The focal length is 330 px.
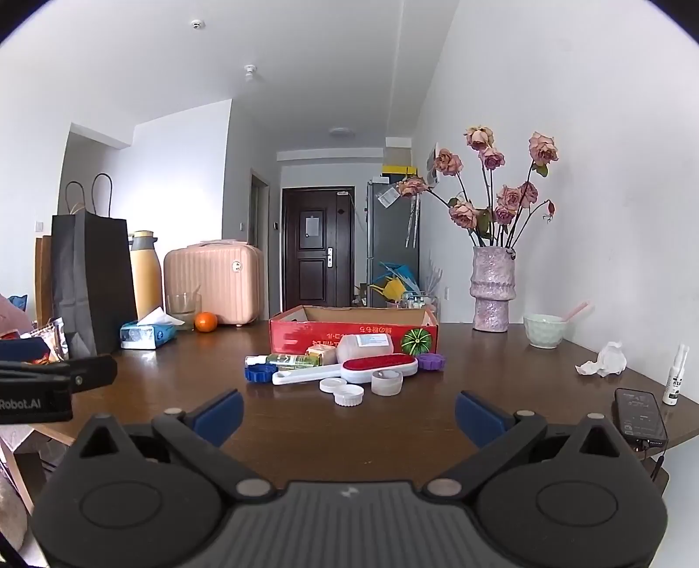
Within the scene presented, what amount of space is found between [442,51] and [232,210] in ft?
8.326

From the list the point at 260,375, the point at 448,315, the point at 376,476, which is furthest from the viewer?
the point at 448,315

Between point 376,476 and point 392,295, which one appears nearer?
point 376,476

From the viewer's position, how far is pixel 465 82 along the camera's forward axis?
1427 mm

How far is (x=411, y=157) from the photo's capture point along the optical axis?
366.5 centimetres

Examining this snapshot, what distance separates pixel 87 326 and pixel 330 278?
4705 millimetres

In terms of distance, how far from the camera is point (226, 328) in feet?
2.896

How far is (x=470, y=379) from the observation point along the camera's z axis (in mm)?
498

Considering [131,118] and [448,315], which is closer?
[448,315]

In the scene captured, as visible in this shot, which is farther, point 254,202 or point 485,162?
point 254,202

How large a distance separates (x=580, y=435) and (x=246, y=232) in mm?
3923

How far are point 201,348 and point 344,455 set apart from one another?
0.498 metres

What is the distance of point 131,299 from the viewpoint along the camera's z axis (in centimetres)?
71.9

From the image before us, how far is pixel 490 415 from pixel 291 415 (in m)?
0.321

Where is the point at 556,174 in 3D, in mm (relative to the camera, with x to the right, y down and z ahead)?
(607, -417, 749)

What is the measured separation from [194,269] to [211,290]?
0.083 meters

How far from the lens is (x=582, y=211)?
0.651m

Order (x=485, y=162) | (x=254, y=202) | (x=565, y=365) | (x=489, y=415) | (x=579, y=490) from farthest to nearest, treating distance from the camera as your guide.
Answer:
(x=254, y=202) > (x=485, y=162) > (x=565, y=365) > (x=489, y=415) > (x=579, y=490)

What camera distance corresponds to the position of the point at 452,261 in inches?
81.88

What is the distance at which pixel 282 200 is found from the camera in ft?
16.411

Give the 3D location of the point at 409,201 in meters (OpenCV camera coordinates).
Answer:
(0.624, -1.220, 3.269)

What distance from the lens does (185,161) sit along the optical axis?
2810 mm

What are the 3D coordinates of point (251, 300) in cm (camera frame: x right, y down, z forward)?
(-28.2, -4.5, 89.8)
